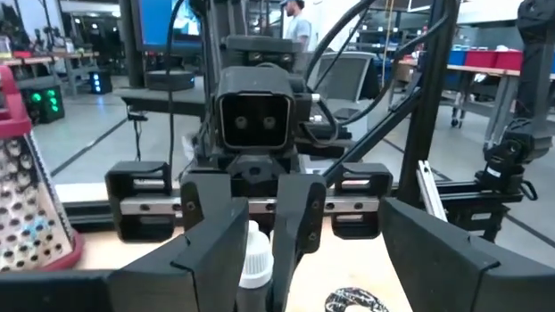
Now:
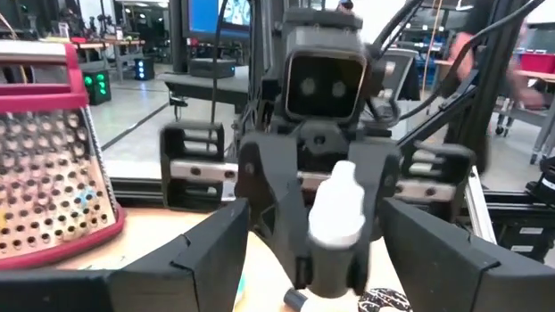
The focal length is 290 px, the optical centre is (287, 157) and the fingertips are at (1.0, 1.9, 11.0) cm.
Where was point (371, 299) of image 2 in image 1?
[337, 299]
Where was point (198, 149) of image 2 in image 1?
[147, 184]
